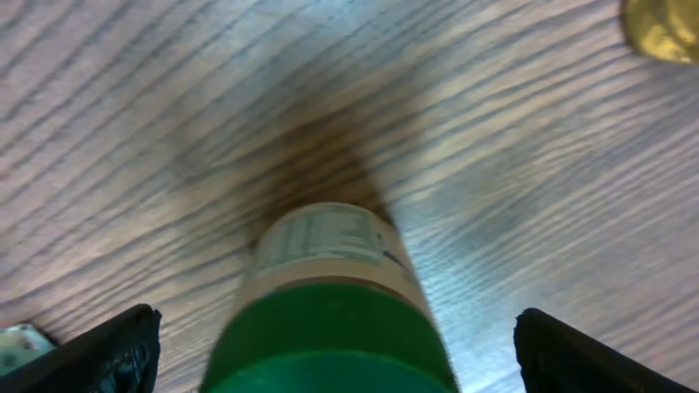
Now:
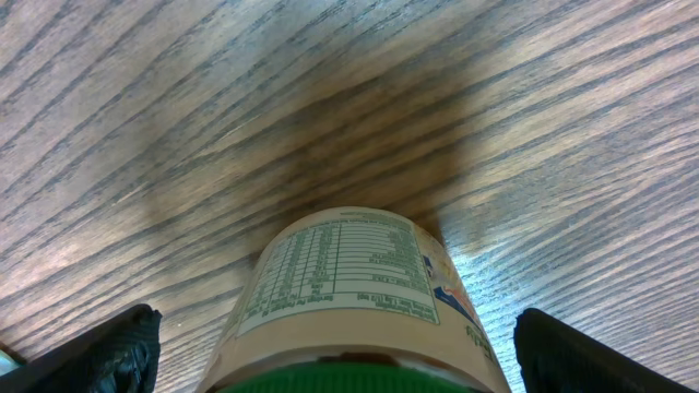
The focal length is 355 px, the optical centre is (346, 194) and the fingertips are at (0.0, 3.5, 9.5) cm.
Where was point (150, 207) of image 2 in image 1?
[171, 207]
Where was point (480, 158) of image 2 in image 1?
[420, 166]
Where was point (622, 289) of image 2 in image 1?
[529, 262]
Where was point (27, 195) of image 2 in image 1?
[71, 199]
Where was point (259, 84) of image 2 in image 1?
[260, 113]
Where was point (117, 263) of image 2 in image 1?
[142, 253]
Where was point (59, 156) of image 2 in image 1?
[101, 168]
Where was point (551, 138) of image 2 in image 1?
[469, 150]
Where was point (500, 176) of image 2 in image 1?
[435, 178]
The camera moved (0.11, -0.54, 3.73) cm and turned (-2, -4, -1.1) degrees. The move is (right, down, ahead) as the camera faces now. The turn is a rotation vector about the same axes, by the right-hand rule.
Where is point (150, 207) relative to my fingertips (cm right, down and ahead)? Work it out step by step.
In image 1: (171, 207)
Lens distortion: small
With the camera's turn undone = (171, 207) rotated by (2, 4, 1.1) degrees = (201, 191)
Parallax in x = 201 - 150 = 51 px
Pixels from centre = 201 - 346 = -145 px
Depth = (focal length * move right - pixels from centre * move ahead) / parallax = (355 * 0.11 - (-145) * 3.73) / 51 = (39.05 - (-540.85)) / 51 = 579.9 / 51 = 11.4 cm
Right of the camera = (x - centre x) * depth / focal length = (150 - 346) * 11.4 / 355 = -6.3 cm
Down from the camera = (y - centre y) * depth / focal length = (207 - 194) * 11.4 / 355 = 0.4 cm
Offset = (right, down, depth) - fingertips = (-6.3, 0.4, 11.4) - (0.0, 3.5, 9.5) = (-6.3, -3.1, 1.9) cm
Would the fingertips close on that exact spot? no
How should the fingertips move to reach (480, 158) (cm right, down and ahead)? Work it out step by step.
In image 1: (420, 166)
Lens distortion: small
With the camera's turn undone = (420, 166) rotated by (2, 4, 1.1) degrees = (447, 155)
Parallax in x = 447 - 480 = -33 px
Pixels from centre = 447 - 346 = 101 px
Depth = (focal length * move right - pixels from centre * move ahead) / parallax = (355 * 0.11 - 101 * 3.73) / (-33) = (39.05 - 376.73) / (-33) = -337.68 / (-33) = 10.2 cm
Right of the camera = (x - centre x) * depth / focal length = (480 - 346) * 10.2 / 355 = 3.9 cm
Down from the camera = (y - centre y) * depth / focal length = (158 - 194) * 10.2 / 355 = -1.0 cm
Offset = (right, down, depth) - fingertips = (3.9, -1.0, 10.2) - (0.0, 3.5, 9.5) = (3.9, -4.5, 0.7) cm
Would the fingertips close on that exact spot? no
